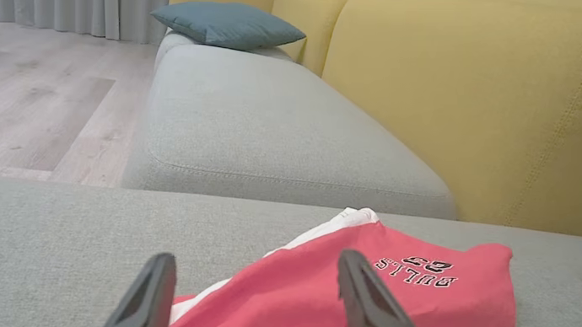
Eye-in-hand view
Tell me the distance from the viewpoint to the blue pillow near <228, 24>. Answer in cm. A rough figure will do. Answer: 166
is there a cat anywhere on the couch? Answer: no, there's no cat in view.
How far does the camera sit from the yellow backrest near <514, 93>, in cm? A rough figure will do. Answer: 72
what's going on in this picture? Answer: a gripper's two dark fingers are over a red and white bulls jersey lying on a grey sofa with a yellow back and a blue-grey pillow at the far end.
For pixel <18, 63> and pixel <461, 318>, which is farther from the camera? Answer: pixel <18, 63>
